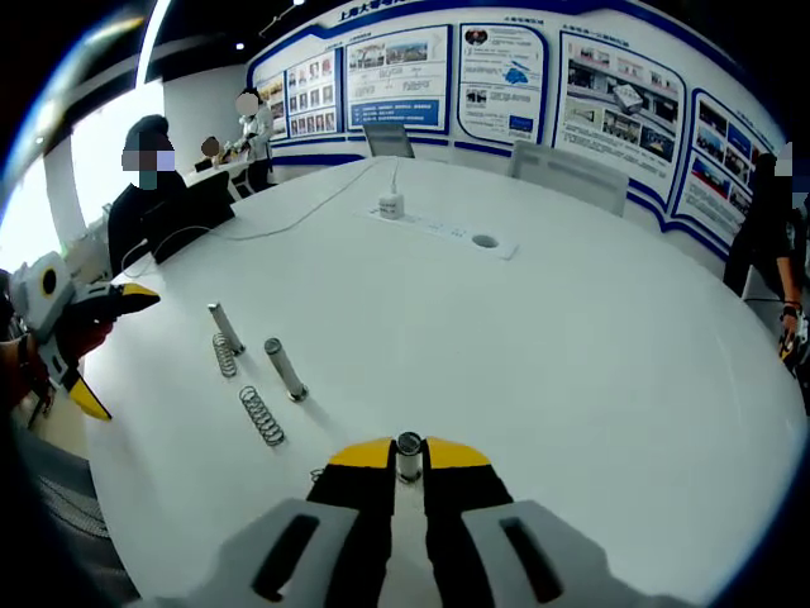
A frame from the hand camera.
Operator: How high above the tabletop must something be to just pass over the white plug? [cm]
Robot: About 4.3 cm.
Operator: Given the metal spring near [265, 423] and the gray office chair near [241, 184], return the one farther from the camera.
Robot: The gray office chair.
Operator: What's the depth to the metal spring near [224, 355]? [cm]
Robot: About 20.5 cm.
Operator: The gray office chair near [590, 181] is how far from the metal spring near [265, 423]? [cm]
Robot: About 99.2 cm.
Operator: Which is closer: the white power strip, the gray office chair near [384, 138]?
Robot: The white power strip.
